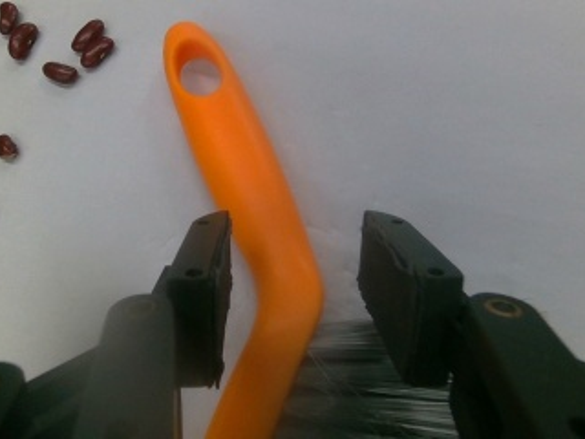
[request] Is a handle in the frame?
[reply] Yep.
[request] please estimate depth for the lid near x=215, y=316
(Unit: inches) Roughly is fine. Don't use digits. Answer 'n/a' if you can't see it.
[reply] n/a
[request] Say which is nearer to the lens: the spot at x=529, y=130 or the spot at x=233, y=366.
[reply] The spot at x=233, y=366.
